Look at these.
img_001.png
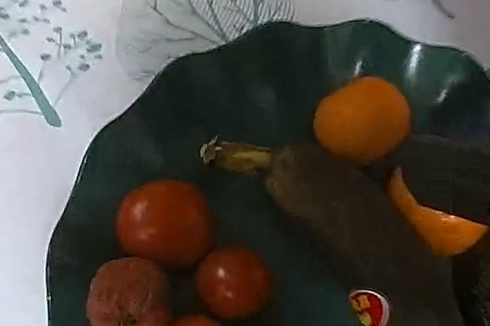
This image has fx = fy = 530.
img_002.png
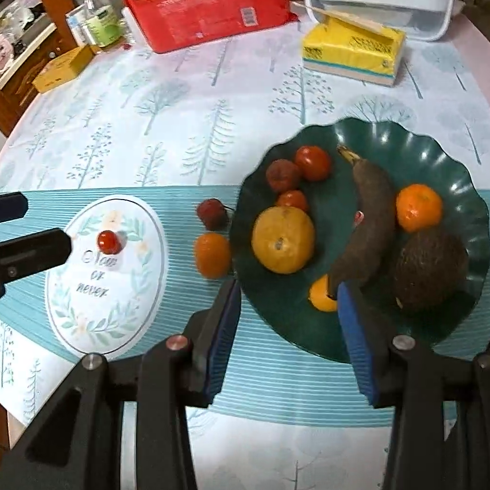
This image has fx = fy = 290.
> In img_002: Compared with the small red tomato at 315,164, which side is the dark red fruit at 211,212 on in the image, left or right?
left
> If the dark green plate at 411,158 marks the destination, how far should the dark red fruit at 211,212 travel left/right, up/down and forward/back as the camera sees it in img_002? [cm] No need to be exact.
20cm right / 6cm up / 1cm forward
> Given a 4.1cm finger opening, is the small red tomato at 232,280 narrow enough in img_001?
yes
